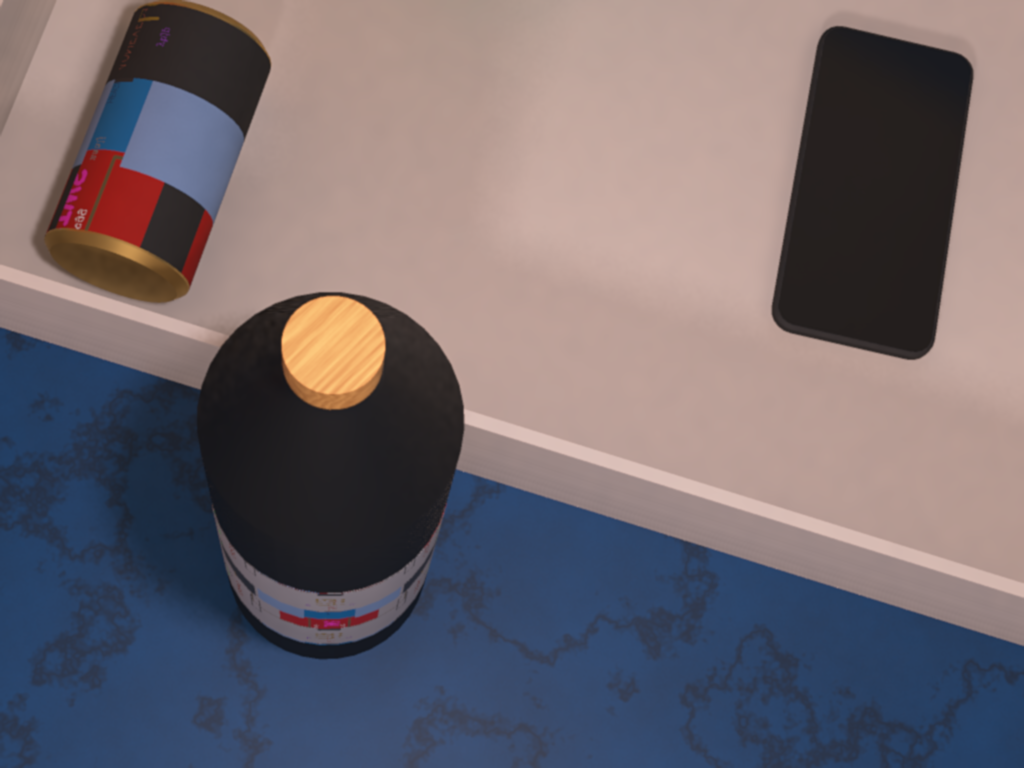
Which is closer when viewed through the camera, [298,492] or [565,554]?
[298,492]

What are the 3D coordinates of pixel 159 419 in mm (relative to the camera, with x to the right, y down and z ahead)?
(-158, 16, 878)

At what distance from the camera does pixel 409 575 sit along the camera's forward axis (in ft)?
2.427

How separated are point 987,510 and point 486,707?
0.814 ft

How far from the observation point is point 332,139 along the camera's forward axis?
92.2cm

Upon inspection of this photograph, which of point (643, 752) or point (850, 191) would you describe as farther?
point (850, 191)

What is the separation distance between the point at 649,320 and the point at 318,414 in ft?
1.144

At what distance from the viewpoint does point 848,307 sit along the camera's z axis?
2.997ft

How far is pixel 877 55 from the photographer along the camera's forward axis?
0.953 meters

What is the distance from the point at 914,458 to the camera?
904mm

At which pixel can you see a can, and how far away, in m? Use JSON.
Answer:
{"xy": [159, 151], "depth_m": 0.842}

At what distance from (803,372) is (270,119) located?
276mm

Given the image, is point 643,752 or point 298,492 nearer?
point 298,492

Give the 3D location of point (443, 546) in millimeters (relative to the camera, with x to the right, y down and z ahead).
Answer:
(-31, 72, 874)

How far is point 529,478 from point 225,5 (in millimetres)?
275

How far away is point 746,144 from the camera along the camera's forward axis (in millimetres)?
942

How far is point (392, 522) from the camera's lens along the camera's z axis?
2.075 feet

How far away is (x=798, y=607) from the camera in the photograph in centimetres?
88.2
